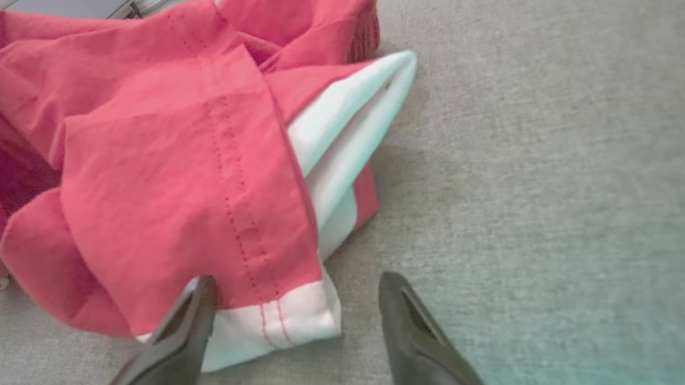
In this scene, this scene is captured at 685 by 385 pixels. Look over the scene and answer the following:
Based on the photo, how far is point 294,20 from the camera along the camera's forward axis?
184 millimetres

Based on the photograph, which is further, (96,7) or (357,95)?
(96,7)

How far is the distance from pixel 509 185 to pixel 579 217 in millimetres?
19

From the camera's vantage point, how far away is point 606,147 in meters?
0.12

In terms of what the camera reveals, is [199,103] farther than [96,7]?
No

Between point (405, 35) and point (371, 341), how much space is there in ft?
0.51

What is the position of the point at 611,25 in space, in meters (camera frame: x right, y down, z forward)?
(0.090, -0.055, 0.154)

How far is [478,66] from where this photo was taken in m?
0.16

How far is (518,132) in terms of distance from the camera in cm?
13.0

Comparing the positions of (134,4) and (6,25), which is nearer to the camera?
(6,25)

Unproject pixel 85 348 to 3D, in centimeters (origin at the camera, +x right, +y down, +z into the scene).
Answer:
(-9.1, 5.5, 12.6)

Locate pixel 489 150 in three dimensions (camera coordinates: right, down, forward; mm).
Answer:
(43, -12, 128)

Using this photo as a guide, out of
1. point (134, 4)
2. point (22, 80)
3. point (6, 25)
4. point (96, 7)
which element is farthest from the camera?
point (134, 4)

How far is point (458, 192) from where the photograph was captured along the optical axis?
12.1cm

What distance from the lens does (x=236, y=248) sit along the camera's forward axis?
97mm

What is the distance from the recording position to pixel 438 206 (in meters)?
0.12

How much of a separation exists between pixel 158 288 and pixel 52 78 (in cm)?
10.3

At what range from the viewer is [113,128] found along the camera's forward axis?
0.375 ft

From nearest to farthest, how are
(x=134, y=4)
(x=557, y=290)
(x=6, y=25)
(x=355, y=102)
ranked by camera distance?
(x=557, y=290) < (x=355, y=102) < (x=6, y=25) < (x=134, y=4)

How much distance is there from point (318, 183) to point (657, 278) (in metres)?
0.08

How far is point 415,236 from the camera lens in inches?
4.49

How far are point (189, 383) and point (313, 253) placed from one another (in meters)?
0.04

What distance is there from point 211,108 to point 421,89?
84mm
